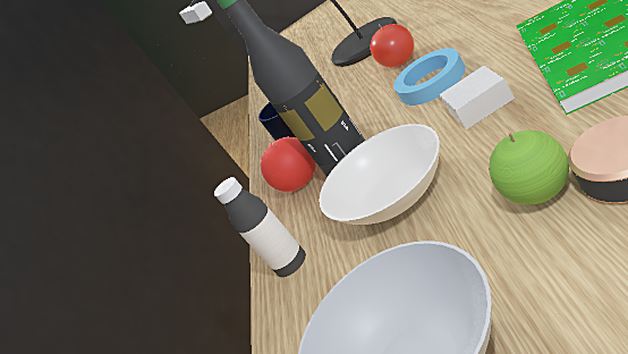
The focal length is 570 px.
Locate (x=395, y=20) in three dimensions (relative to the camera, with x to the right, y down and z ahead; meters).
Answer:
(0.168, -0.320, 1.144)

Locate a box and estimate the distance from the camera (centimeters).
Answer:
(476, 97), 69.5 centimeters

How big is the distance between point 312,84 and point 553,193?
1.082 feet

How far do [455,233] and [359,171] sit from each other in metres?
0.195

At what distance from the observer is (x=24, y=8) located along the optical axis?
1.199 meters

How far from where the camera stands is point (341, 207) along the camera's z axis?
71.0 centimetres

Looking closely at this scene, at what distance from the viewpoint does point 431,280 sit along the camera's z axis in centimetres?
52.1

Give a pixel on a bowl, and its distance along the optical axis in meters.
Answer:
(396,338), 0.521 meters

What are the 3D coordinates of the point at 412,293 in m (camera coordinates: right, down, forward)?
(0.092, 0.108, 0.533)

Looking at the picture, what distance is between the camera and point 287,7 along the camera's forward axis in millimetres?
1686

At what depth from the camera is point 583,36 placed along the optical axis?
2.225 ft

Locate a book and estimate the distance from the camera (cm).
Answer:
(613, 38), 63.9 cm

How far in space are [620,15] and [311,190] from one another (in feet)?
1.523

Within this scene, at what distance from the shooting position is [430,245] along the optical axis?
1.680 feet

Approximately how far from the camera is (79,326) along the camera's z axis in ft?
2.697

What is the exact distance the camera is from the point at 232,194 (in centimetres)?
65.4
